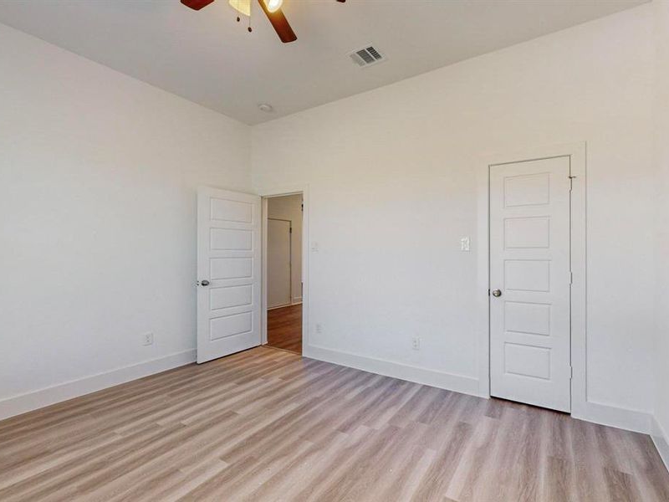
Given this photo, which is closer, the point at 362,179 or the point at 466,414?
the point at 466,414

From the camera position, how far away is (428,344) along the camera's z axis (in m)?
3.30

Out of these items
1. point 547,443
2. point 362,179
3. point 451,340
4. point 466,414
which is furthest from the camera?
point 362,179

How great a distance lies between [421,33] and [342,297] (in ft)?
8.80

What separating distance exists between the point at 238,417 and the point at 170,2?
3148 mm

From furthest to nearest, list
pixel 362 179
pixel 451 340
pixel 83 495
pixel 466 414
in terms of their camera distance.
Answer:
pixel 362 179 > pixel 451 340 > pixel 466 414 > pixel 83 495

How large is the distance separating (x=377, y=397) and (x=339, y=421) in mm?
559

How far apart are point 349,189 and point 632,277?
2596 mm

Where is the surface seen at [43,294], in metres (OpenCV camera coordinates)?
(-2.51, 0.38, 2.78)

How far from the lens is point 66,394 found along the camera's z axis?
9.46ft

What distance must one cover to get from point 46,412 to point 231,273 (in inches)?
84.1

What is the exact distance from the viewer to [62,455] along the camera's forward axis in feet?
6.87

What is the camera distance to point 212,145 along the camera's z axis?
4.19 m

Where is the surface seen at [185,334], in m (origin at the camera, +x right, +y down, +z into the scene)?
(-1.78, 0.99, 3.88)

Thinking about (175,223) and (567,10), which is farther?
(175,223)

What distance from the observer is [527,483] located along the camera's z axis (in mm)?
1889

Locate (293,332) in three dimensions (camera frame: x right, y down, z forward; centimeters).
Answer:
(-66, 133, 533)

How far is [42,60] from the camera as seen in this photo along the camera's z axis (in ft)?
9.10

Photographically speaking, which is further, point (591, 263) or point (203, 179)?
point (203, 179)

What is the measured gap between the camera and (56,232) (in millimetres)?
2852

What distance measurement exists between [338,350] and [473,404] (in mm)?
1554

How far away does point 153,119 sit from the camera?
3574 millimetres

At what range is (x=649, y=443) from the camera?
7.46 ft
